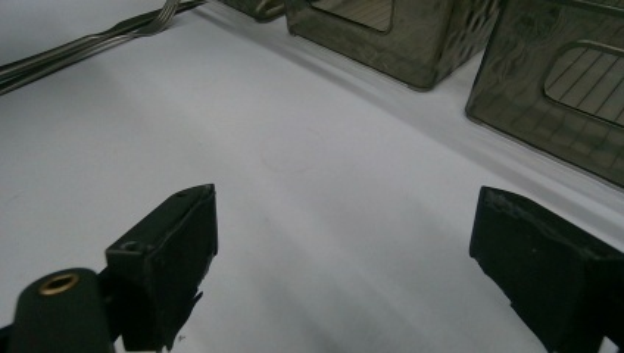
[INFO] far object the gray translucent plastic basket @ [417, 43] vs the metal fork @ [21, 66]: metal fork
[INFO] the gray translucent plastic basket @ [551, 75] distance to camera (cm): 21.3
